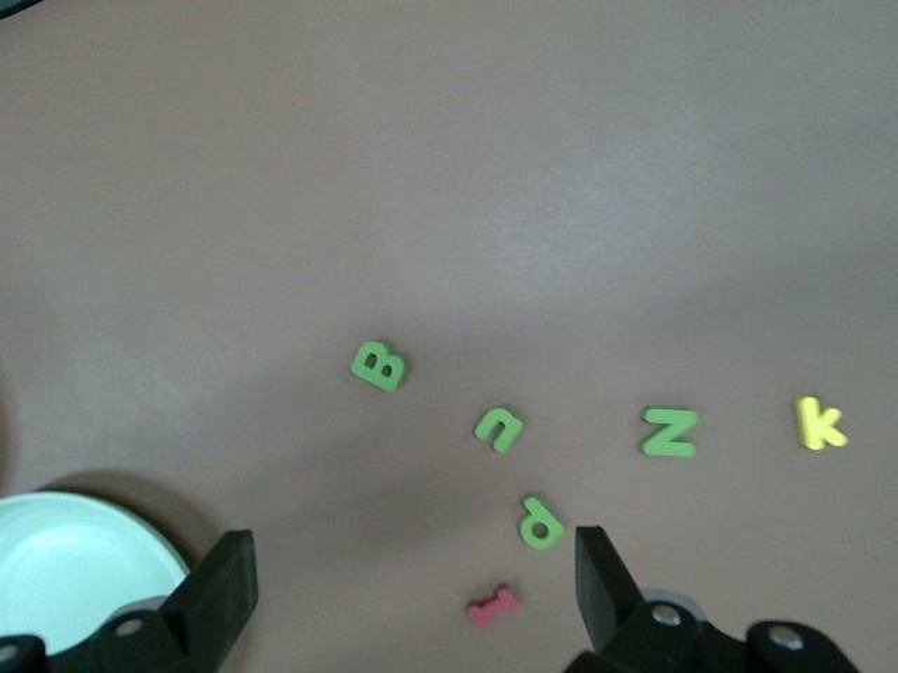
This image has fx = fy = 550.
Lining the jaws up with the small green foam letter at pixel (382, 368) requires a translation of 3.2 cm left and 2.0 cm up.
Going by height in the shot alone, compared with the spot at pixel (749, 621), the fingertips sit higher.
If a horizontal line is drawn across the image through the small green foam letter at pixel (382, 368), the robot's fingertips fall below it.
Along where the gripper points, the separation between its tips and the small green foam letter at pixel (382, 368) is 18.6 cm.
